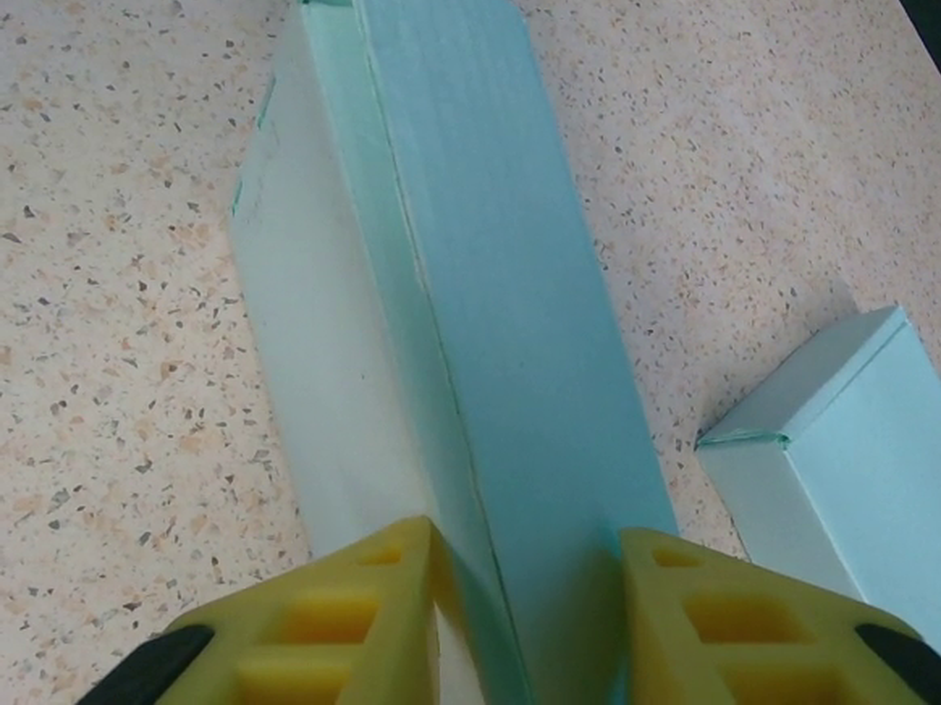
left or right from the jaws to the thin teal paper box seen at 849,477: right
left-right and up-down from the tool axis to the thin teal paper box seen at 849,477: 0.116 m right, 0.076 m down
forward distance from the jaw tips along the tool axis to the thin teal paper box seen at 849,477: 0.109 m
